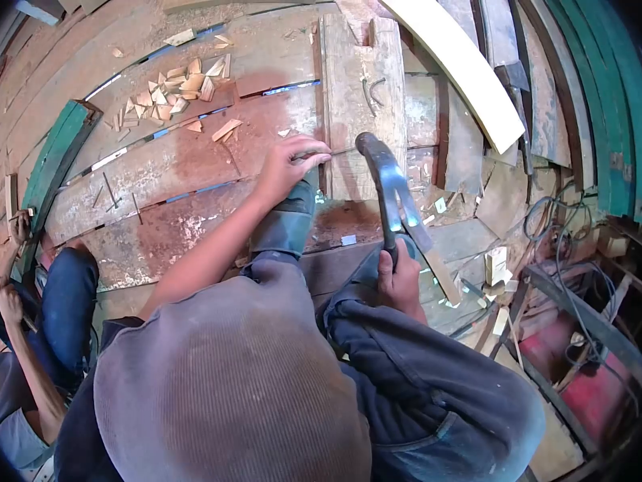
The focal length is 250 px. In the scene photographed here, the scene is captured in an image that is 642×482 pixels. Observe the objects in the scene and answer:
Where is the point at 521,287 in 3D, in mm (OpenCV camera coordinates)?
(640, 152, 581)

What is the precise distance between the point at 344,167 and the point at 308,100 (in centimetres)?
14.8

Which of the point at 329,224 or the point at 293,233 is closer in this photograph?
the point at 293,233

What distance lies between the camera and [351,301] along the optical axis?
41.6cm

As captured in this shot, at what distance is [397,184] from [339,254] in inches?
12.48

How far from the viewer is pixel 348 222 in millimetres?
496

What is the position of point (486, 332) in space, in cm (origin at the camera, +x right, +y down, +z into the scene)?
(60.0, 33.3, 69.6)

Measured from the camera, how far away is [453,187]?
42.8 centimetres

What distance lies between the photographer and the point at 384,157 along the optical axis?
216mm

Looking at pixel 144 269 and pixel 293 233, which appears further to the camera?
pixel 144 269

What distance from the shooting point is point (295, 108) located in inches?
15.77

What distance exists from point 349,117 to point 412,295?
0.298m

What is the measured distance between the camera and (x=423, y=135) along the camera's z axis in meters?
0.436

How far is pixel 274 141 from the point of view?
0.419 m

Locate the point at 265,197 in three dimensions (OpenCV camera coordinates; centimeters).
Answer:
(-8.1, -6.3, 34.7)

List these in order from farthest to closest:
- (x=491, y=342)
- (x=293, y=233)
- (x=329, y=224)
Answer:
(x=491, y=342)
(x=329, y=224)
(x=293, y=233)

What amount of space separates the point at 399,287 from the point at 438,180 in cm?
25.9

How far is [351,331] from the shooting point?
41.0 cm

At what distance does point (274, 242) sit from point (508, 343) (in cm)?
85.5

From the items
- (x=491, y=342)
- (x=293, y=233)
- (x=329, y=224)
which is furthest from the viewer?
(x=491, y=342)

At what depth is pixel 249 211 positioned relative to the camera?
1.107 feet

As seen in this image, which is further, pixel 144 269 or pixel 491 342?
pixel 491 342

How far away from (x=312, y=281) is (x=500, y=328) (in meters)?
0.680
